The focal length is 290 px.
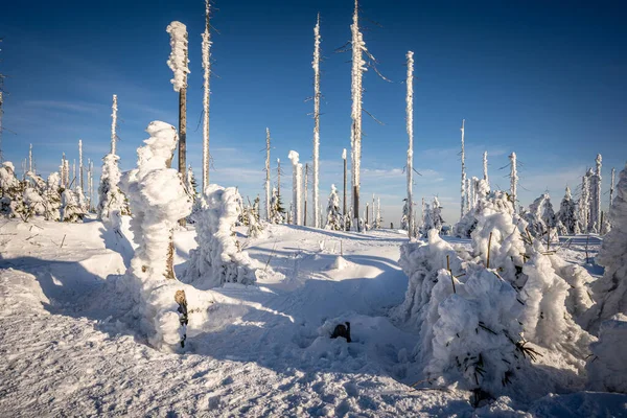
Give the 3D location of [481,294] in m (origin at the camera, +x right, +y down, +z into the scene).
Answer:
(2.06, 1.05, 3.57)

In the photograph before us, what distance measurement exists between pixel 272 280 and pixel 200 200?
3.60 m

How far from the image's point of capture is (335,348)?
176 inches

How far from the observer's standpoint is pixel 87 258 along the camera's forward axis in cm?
897

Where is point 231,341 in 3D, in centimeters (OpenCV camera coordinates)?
(-139, 223, 491)

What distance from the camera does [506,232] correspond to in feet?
17.2

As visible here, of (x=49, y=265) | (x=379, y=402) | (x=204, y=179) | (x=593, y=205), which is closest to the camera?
(x=379, y=402)

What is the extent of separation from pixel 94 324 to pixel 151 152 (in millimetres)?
3376

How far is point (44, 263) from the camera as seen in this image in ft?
26.8

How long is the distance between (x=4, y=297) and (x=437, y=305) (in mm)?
7487

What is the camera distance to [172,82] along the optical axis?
14414 mm

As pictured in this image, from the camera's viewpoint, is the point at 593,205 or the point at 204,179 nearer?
the point at 204,179

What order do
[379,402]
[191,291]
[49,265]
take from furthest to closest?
[49,265]
[191,291]
[379,402]

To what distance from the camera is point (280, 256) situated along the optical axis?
10422 millimetres

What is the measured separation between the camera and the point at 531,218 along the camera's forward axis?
19078 mm

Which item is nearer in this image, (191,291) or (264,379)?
(264,379)

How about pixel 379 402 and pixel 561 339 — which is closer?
pixel 379 402

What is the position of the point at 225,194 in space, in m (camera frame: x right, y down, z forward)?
(-2.53, -0.40, 8.33)

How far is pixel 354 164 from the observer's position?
17.5m

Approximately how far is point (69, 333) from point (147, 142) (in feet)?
12.2

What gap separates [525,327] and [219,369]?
13.4 ft

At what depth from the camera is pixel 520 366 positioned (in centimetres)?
358

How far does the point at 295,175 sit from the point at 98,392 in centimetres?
3183
